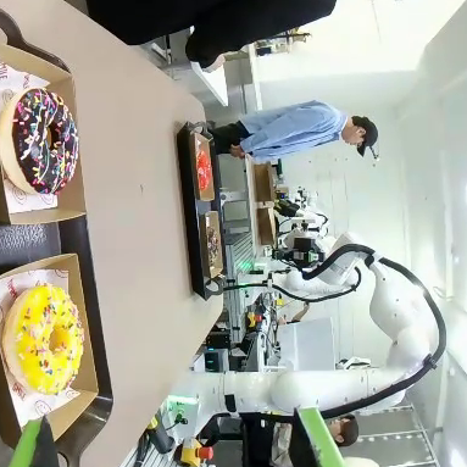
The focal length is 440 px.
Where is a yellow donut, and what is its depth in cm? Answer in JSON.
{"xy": [43, 334], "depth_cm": 33.2}
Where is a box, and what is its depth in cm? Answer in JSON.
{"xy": [70, 206], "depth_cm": 41.4}
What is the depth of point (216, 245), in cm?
103.1
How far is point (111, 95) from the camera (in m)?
0.578
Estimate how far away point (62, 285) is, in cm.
39.9
